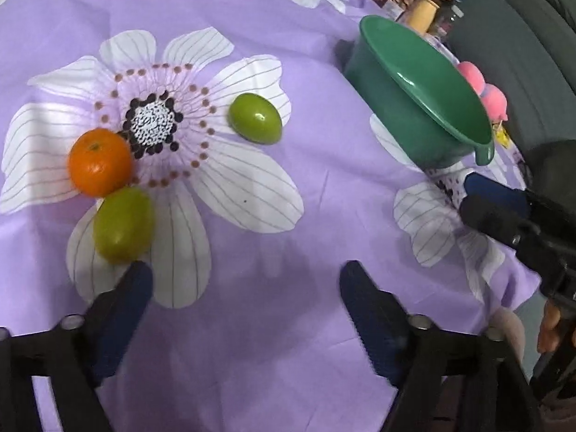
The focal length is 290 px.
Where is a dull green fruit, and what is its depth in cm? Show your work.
Position in the image: (253, 116)
Edges: (230, 105), (281, 131)
Size in pixels = sqrt((281 - 230)^2 + (131 - 105)^2) = 57 px
Real size ≈ 4.3 cm
Distance from the camera = focal length * real size / size in pixels = 290 * 4.3 / 57 = 21.9 cm
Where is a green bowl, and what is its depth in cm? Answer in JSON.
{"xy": [432, 135], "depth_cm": 21.7}
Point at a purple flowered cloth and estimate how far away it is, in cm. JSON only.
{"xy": [245, 371], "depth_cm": 12.9}
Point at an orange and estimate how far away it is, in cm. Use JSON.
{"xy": [100, 164], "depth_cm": 14.6}
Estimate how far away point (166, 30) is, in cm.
25.1
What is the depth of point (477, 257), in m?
0.192
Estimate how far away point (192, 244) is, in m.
0.170
